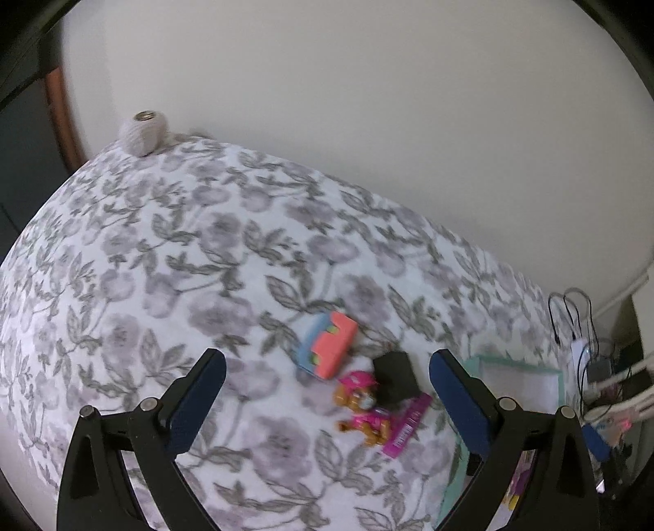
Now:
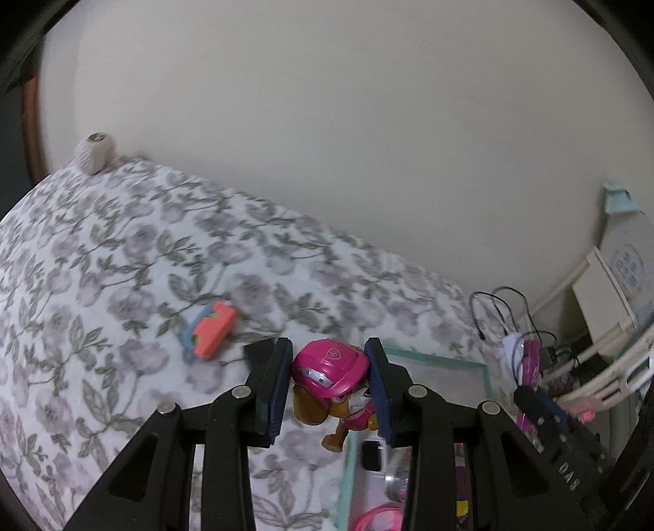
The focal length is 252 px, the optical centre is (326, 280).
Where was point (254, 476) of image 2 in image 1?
[372, 493]
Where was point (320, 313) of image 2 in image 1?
[434, 319]
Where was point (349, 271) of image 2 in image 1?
[454, 272]
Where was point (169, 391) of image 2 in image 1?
[281, 417]
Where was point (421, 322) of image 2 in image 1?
[514, 327]
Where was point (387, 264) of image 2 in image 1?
[483, 264]
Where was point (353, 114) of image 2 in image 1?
[460, 103]
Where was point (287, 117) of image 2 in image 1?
[385, 97]
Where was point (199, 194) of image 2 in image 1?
[283, 177]
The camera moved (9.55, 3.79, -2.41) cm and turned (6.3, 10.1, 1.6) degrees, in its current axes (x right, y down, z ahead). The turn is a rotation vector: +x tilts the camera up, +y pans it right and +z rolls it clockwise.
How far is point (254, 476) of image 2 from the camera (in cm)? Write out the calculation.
Match in image 1: (372, 493)
Lens distortion: too large to triangulate
Depth by eye ≈ 19.1 cm
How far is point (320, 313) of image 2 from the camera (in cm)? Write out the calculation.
Match in image 1: (434, 319)
Lens distortion: too large to triangulate
Depth by eye ≈ 34.1 cm
